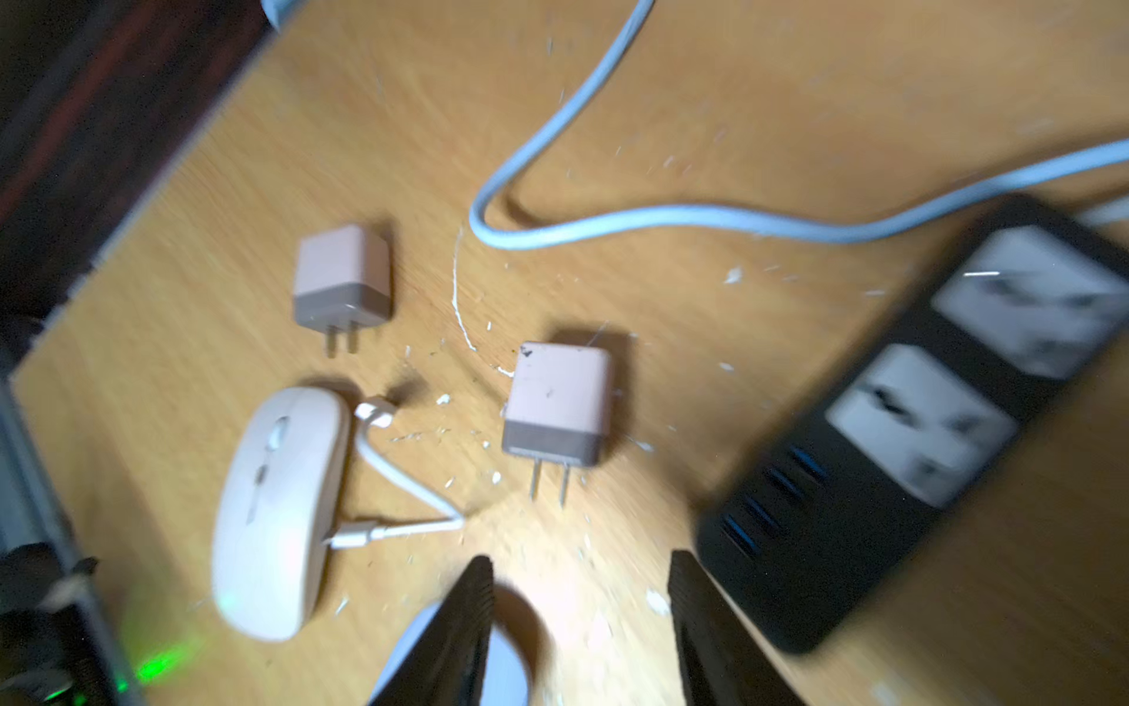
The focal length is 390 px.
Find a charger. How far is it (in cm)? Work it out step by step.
Position in the image: (558, 404)
Edges: (505, 419), (608, 430)
Size in pixels = sqrt((608 - 505)**2 + (430 - 419)**2) = 104 px
True size ~ 4.1 cm
Depth = focal length * true size / size in pixels = 390 * 4.1 / 104 = 15.4 cm
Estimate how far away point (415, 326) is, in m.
0.209
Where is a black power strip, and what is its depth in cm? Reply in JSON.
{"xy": [886, 490], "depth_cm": 11.9}
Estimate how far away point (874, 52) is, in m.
0.176
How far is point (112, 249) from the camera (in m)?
0.286
